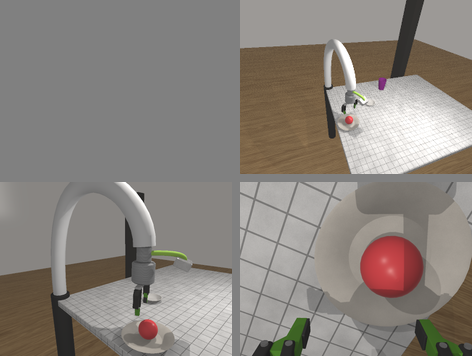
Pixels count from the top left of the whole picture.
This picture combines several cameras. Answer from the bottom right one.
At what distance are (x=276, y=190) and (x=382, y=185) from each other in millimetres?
100

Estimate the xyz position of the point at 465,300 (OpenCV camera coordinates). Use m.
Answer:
(0.557, 0.157, 1.112)

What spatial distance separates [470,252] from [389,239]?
0.087m

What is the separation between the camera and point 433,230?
0.213 m

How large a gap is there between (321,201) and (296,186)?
26 millimetres

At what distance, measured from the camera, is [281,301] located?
0.247 meters

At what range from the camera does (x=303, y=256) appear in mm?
227

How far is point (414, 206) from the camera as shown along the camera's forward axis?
20.1 cm

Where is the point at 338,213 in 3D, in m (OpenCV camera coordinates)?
(-0.016, -0.050, 0.194)

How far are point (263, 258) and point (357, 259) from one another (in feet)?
0.330

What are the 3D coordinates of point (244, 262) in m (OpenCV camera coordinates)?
(-0.121, -0.007, 0.227)

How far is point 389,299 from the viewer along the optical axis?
24.2 cm

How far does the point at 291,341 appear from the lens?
0.130m

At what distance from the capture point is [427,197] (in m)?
0.193

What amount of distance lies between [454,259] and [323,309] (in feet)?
0.500

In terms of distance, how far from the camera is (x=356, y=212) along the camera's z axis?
0.199 meters

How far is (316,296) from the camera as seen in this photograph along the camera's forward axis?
0.246 meters
